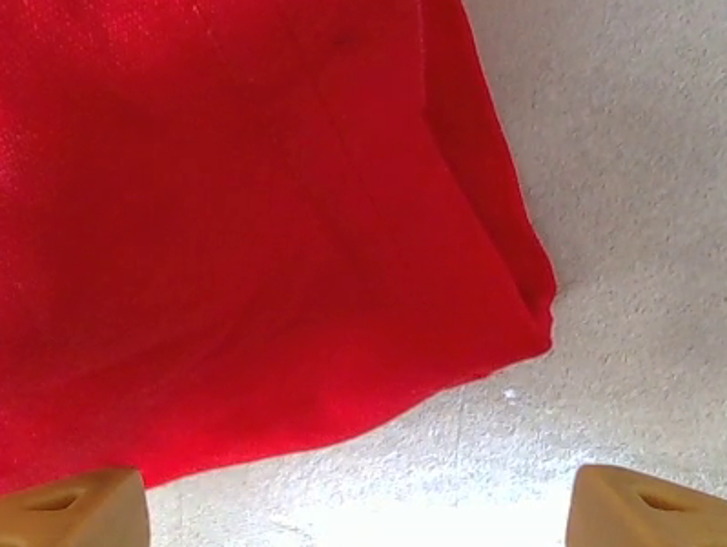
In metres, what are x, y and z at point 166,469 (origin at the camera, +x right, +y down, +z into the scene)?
(-0.038, 0.038, 0.140)

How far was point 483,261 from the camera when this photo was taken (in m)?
0.12

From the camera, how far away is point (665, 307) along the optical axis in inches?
4.48

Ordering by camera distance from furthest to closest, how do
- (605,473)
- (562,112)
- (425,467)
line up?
(425,467) > (562,112) > (605,473)

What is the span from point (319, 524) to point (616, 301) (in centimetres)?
7.3

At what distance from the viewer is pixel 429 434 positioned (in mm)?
133

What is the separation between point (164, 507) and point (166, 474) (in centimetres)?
2.2

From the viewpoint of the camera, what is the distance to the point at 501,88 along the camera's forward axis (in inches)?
4.58

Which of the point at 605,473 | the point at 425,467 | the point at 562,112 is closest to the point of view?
the point at 605,473

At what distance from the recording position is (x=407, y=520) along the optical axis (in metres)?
0.14

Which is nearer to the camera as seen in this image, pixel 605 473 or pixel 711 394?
pixel 605 473

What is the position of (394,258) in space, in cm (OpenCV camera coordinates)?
(0.5, -0.3, 11.9)

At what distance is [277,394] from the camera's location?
0.432 ft

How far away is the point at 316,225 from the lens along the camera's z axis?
0.386ft

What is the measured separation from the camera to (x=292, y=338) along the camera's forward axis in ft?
0.41

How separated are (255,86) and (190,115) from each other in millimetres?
11

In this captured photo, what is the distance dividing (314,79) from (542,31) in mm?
38

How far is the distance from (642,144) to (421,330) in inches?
1.80

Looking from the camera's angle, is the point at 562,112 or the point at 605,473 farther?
the point at 562,112

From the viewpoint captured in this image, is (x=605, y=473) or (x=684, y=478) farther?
(x=684, y=478)

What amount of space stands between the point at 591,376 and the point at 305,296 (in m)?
0.05

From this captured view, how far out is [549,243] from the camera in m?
0.12

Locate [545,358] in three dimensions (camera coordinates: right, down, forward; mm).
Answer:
(31, 14, 122)
